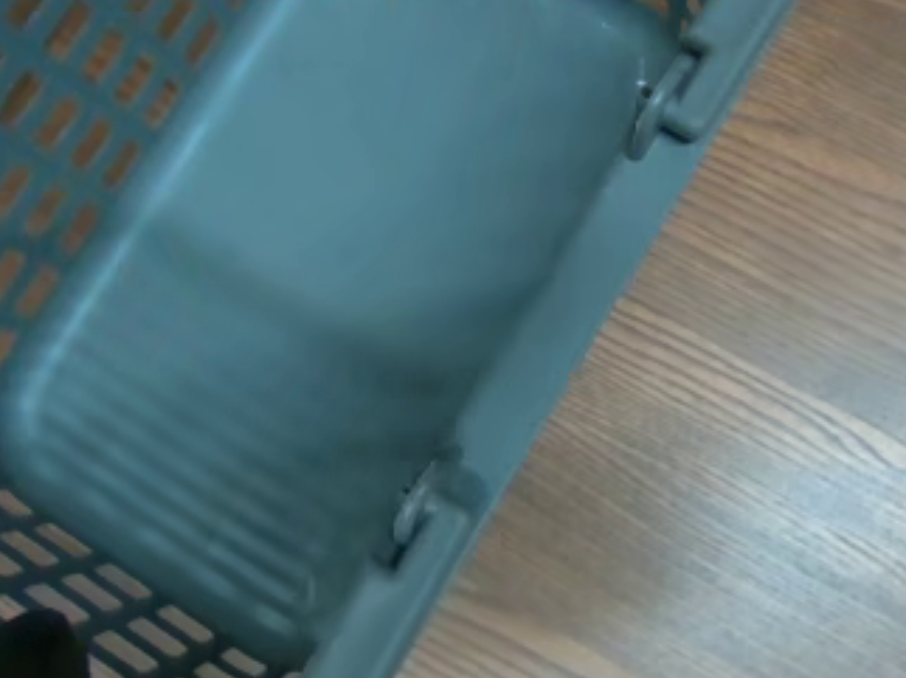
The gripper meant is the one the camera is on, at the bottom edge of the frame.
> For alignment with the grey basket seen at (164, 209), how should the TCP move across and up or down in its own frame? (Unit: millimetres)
208 millimetres left and 72 millimetres down
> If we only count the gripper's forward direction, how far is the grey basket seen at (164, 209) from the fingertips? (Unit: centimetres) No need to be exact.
~37 centimetres
